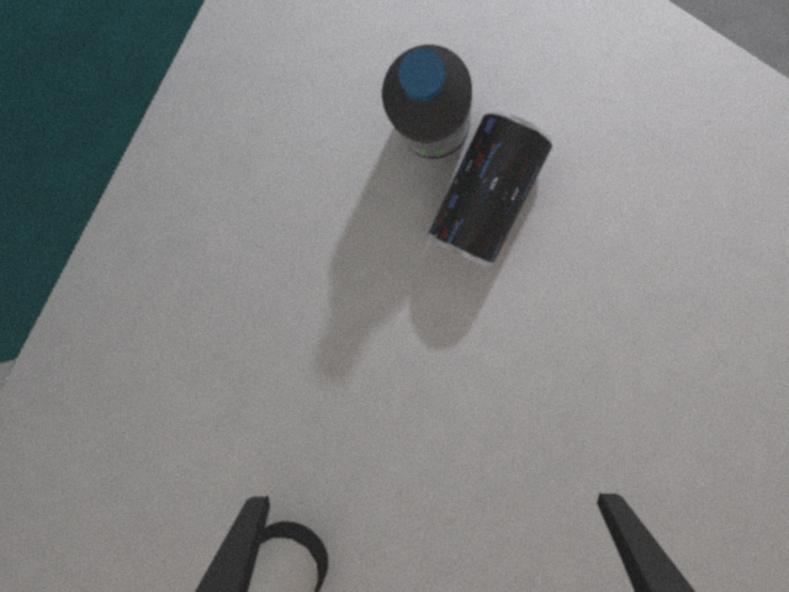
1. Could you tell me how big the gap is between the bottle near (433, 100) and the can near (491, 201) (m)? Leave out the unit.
0.008
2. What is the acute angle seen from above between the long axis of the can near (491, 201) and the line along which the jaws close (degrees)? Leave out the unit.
64
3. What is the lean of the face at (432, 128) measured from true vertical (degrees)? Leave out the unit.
35
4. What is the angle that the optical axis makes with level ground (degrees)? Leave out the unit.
79
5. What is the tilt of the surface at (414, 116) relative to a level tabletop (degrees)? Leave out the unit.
55
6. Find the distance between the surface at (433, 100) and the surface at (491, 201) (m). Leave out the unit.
0.105
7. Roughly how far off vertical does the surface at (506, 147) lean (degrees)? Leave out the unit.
84
